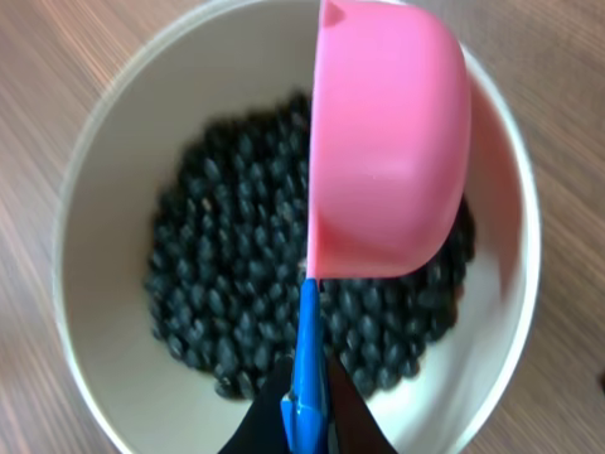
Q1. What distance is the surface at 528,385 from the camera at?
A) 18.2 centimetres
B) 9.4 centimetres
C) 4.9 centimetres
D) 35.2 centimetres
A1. A

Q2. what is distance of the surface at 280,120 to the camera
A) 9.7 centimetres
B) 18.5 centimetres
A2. B

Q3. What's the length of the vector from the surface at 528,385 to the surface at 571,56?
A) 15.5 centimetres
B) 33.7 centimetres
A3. A

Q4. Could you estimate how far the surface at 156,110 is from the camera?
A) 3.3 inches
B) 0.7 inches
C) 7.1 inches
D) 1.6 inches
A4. C

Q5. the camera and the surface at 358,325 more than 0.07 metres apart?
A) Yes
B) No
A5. A

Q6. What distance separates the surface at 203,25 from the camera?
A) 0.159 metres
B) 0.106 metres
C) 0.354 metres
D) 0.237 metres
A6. A

